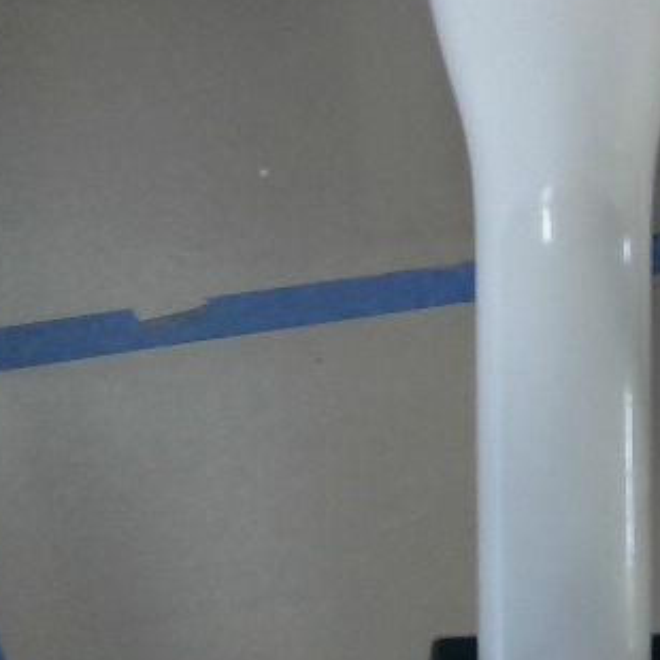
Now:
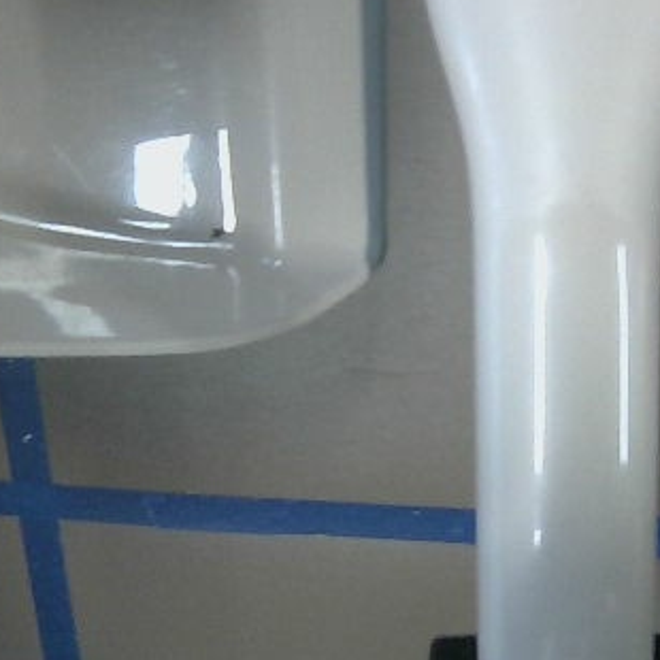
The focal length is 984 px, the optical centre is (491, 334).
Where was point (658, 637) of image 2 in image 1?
on the gripper
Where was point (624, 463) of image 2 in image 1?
moved
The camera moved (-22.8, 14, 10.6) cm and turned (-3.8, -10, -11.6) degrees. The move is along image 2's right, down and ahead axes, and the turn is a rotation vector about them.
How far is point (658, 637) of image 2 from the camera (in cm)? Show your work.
Same point in image 1: it moves with the camera, so can't triangulate
Depth ≈ 15.5 cm
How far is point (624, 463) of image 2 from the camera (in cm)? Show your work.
Same point in image 1: it moved, so can't triangulate
Depth ≈ 12.5 cm
